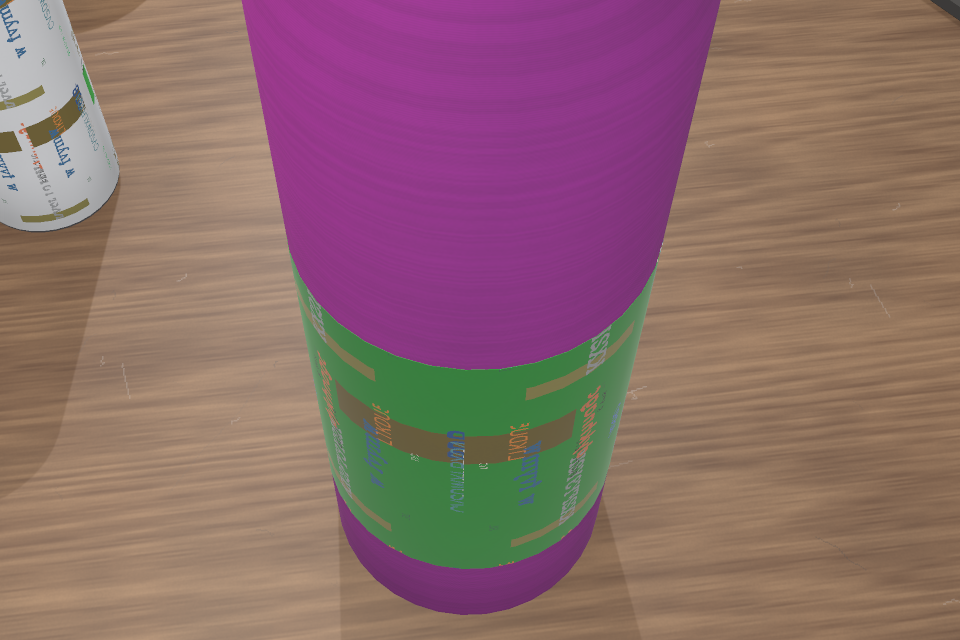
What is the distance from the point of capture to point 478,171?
0.21 m

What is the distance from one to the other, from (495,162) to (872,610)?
0.844 ft

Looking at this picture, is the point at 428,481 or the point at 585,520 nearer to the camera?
the point at 428,481

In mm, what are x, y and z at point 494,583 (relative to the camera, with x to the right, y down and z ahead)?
(4, 79, 374)

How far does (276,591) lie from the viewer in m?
0.40

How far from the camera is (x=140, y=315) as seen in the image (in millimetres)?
454

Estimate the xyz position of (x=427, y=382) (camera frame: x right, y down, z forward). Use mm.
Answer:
(-11, 14, 271)

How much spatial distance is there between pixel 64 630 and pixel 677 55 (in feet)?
0.93

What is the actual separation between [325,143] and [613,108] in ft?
0.17

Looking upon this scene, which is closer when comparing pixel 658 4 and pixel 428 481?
pixel 658 4

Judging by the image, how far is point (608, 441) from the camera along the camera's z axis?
339mm

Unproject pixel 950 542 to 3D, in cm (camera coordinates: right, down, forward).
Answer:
(15.6, 7.4, 41.2)

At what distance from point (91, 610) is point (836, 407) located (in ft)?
0.85

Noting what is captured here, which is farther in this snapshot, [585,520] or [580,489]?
[585,520]

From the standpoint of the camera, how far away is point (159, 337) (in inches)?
17.68

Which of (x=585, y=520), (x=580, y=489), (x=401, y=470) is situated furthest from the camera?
(x=585, y=520)

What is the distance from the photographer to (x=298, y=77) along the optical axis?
0.681ft

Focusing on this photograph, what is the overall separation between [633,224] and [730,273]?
0.774 feet

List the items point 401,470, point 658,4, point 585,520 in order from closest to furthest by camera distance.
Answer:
point 658,4 → point 401,470 → point 585,520

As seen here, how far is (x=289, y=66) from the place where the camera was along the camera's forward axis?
208 mm

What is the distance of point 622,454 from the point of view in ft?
1.40

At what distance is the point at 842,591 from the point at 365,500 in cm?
16.3

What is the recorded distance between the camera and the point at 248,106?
0.51 meters
